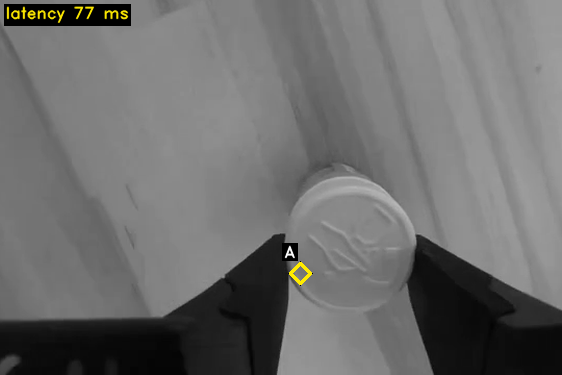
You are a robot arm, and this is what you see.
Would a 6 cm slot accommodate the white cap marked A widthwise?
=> Yes.
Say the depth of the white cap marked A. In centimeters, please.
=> 9.8 cm.
